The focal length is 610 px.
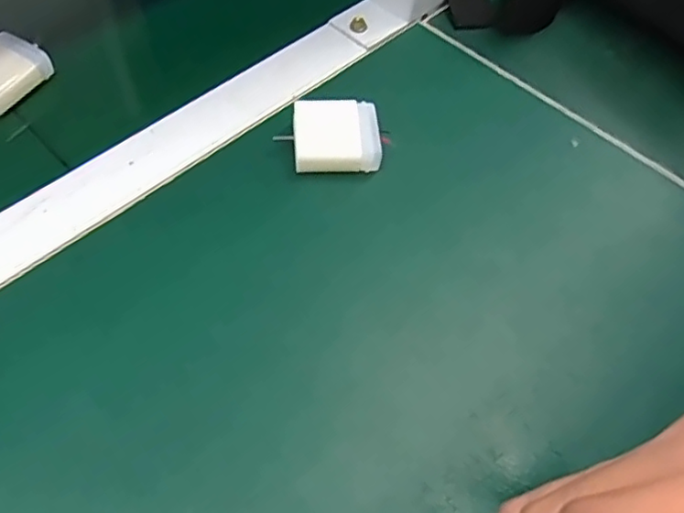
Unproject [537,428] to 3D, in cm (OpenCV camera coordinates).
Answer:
(8.5, 7.6, 27.6)

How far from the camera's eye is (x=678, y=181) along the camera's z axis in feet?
1.204

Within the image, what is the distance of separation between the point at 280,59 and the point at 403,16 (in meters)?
0.095

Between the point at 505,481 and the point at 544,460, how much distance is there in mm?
20

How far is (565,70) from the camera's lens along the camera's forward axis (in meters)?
0.425

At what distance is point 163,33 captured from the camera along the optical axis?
4.478ft

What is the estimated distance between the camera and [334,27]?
41.8cm

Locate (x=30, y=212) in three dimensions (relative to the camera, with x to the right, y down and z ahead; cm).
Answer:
(-16.5, -2.4, 31.1)

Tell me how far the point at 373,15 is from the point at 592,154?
17.4cm

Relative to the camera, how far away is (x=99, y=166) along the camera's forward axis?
1.094 ft

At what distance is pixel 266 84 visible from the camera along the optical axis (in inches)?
14.97

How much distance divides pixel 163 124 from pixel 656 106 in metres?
0.313

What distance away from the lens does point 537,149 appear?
0.376 metres

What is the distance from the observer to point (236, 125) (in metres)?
0.358

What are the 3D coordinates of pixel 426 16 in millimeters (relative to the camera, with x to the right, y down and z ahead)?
(59, -169, 435)

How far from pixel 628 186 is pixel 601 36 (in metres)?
0.132

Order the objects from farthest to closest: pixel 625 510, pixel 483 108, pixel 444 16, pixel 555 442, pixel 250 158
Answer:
pixel 444 16
pixel 483 108
pixel 250 158
pixel 555 442
pixel 625 510

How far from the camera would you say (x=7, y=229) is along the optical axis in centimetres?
30.4

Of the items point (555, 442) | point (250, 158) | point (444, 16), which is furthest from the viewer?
point (444, 16)

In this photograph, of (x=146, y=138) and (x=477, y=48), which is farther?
(x=477, y=48)

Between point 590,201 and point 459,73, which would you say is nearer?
point 590,201

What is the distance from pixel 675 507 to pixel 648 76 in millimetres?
351

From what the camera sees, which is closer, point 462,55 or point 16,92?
point 16,92
